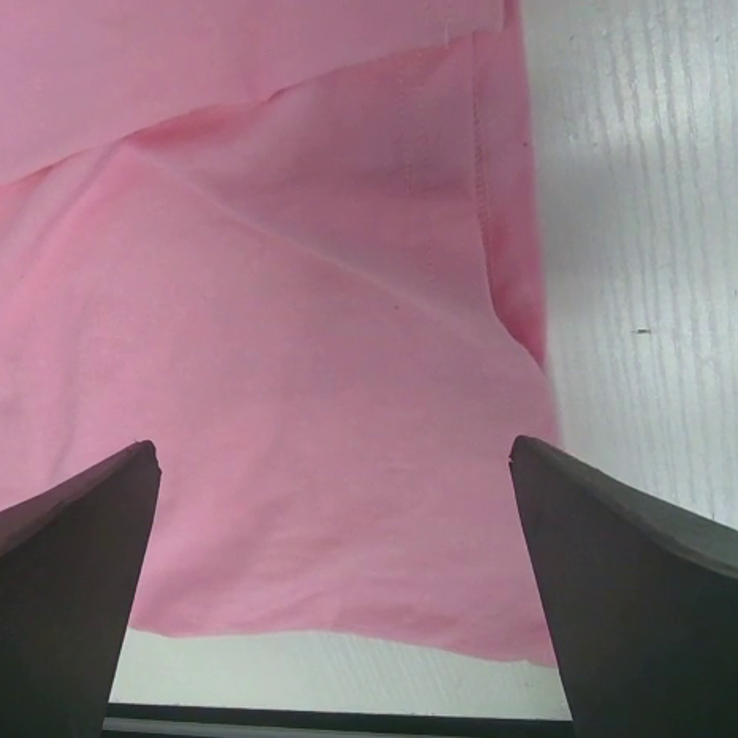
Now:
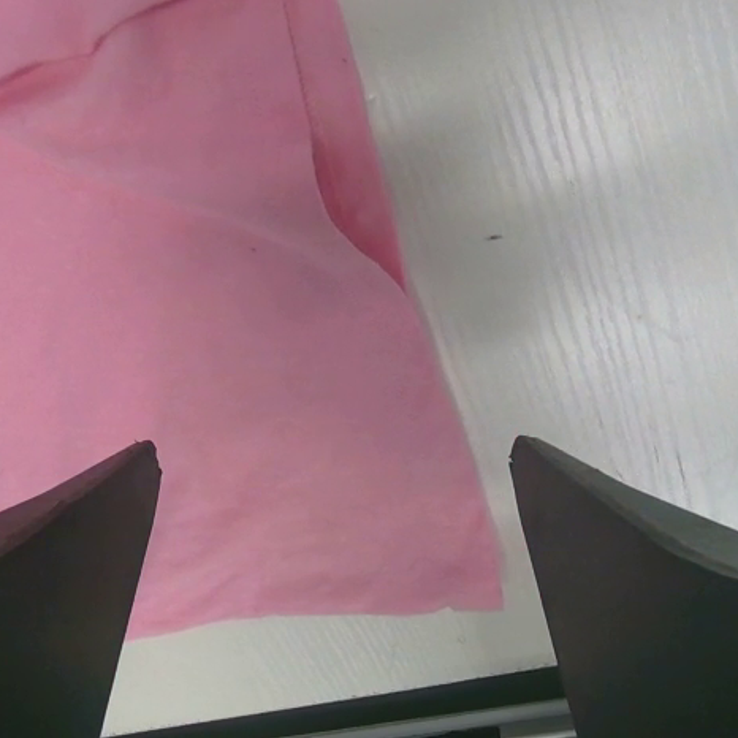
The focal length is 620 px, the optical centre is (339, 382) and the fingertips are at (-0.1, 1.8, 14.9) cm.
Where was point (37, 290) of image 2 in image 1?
[173, 311]
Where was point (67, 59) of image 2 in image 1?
[241, 105]
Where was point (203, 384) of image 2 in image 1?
[322, 421]
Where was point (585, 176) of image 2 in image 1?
out of view
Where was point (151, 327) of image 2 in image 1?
[279, 361]
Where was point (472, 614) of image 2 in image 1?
[547, 669]
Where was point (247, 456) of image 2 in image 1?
[353, 492]
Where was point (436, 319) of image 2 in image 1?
[566, 398]
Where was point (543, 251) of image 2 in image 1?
[691, 352]
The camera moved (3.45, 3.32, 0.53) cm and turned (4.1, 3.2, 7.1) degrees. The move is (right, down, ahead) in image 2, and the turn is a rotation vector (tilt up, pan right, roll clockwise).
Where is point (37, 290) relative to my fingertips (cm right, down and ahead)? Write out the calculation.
Match in image 1: (173, 311)
Lens distortion: small
With the camera's turn undone = (173, 311) rotated by (-4.1, -3.2, -7.1) degrees = (131, 378)
Disparity in x = 131 − 37 = 94 px
Pixels from centre = 131 − 339 = -208 px
Depth = (focal length × move right − pixels from centre × move ahead) / disparity = (620 × 3.45 − (-208) × 0.53) / 94 = (2139 − (-110.24)) / 94 = 2249.24 / 94 = 23.9 cm
Right of the camera = (x − centre x) × depth / focal length = (37 − 339) × 23.9 / 620 = -11.6 cm
Down from the camera = (y − centre y) × depth / focal length = (290 − 382) × 23.9 / 620 = -3.5 cm
From the fingertips = (right, down, depth) − fingertips = (-11.6, -3.5, 23.9) − (-0.1, 1.8, 14.9) = (-11.5, -5.3, 9.0) cm
Between the fingers? no
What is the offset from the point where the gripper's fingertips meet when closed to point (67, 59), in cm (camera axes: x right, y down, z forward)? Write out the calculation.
Match in image 1: (241, 105)
Lens distortion: small
With the camera's turn undone = (241, 105) rotated by (-4.1, -3.2, -7.1) degrees = (178, 170)
Disparity in x = 178 − 67 = 111 px
Pixels from centre = 178 − 339 = -161 px
Depth = (focal length × move right − pixels from centre × move ahead) / disparity = (620 × 3.45 − (-161) × 0.53) / 111 = (2139 − (-85.33)) / 111 = 2224.33 / 111 = 20.0 cm
Right of the camera ≈ -8.9 cm
Down from the camera ≈ -10.5 cm
From the fingertips = (right, down, depth) − fingertips = (-8.9, -10.5, 20.0) − (-0.1, 1.8, 14.9) = (-8.8, -12.3, 5.1) cm
Between the fingers? no
